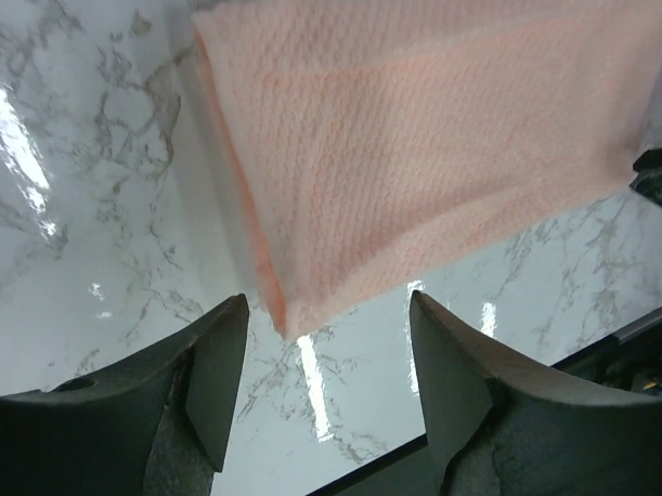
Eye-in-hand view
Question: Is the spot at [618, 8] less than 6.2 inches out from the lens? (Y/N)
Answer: N

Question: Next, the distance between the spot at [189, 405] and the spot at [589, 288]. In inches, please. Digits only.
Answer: 13.4

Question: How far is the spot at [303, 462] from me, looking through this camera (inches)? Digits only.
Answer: 10.6

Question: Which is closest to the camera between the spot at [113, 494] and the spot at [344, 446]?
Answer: spot at [113, 494]

